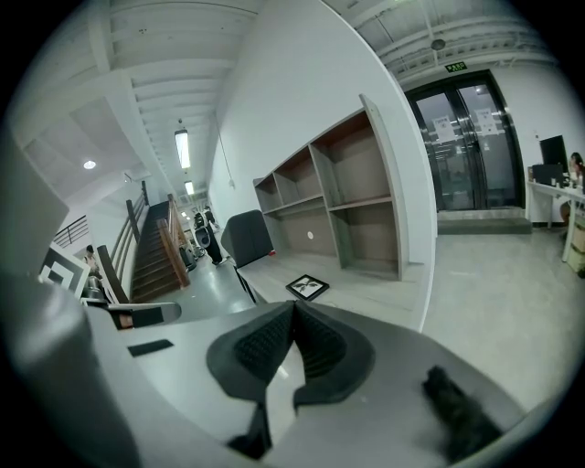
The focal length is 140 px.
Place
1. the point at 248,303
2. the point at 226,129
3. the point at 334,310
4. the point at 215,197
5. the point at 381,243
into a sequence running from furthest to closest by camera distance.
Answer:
the point at 215,197 > the point at 226,129 > the point at 248,303 > the point at 381,243 > the point at 334,310

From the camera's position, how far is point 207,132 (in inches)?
74.88

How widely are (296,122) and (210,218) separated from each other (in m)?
3.030

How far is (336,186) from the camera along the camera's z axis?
1.865ft

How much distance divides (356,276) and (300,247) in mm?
563

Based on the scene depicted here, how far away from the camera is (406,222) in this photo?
0.403 meters

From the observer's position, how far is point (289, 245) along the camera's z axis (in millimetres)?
1122

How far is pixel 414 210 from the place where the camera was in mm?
386

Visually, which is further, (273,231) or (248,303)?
(248,303)

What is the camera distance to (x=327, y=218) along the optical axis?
28.36 inches

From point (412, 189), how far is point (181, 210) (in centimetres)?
531.0

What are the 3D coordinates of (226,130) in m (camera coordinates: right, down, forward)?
(-0.905, -1.317, 1.374)

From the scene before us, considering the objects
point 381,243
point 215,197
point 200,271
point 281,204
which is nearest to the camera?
point 381,243

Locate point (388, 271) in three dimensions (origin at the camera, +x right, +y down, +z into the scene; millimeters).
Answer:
(345, 141, 462)

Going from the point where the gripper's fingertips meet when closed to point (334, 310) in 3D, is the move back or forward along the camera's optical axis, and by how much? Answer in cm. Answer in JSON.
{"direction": "back", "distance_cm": 1.9}

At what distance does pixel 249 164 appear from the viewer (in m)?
1.195

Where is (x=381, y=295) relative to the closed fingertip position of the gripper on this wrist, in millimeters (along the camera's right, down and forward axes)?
(264, 136, 257)

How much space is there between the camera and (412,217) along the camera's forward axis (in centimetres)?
39.7

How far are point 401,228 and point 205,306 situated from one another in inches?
76.47

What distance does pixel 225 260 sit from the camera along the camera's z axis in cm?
306.0

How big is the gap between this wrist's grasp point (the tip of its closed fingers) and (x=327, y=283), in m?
0.425

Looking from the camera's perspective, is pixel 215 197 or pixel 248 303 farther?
pixel 215 197

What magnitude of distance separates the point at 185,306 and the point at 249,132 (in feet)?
7.135

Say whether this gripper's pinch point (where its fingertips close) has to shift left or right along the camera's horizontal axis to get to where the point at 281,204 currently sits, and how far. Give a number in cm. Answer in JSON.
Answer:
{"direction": "left", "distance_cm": 12.0}

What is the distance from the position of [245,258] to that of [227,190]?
1.559 m

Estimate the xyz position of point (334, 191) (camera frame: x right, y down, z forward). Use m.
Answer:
(0.153, -0.181, 0.556)

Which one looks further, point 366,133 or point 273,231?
point 273,231
